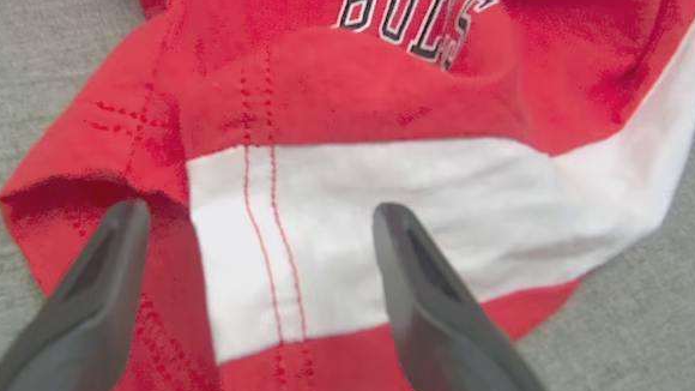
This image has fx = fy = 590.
From the viewpoint of this shot, is pixel (23, 386) under 10 centimeters away? -> Yes.
Please report the distance between the lens and pixel (352, 7). Answer in cm. Just the number. -> 17.8
Tell me the distance between the camera and pixel (562, 340). Answer in cm. Just the number. -> 15.2
